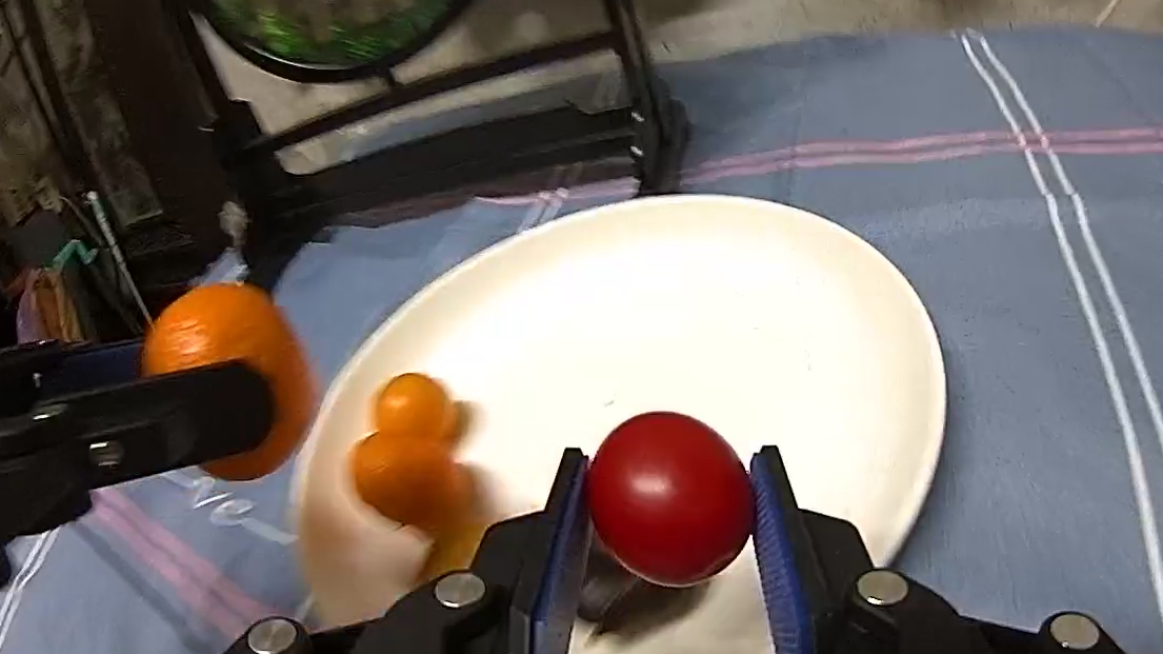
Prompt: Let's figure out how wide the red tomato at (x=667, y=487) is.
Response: 0.031 m

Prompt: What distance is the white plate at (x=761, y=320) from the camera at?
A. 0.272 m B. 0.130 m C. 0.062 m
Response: A

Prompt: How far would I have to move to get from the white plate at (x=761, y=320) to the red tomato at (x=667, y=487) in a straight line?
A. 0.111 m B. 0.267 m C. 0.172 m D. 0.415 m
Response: C

